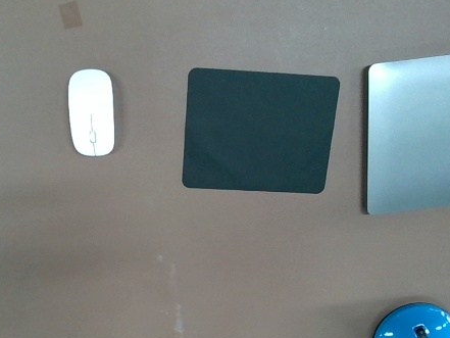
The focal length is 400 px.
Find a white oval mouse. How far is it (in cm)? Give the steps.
Pixel: (89, 85)
Endpoints: (89, 69), (93, 155)
Span in pixels = sqrt((93 - 89)^2 + (155 - 69)^2) = 86 px
Real span ≈ 11.2 cm
Depth = focal length * real span / span in pixels = 400 * 11.2 / 86 = 52.1 cm
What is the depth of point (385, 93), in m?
0.538
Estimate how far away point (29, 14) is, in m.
0.502
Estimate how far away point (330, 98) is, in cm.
54.2
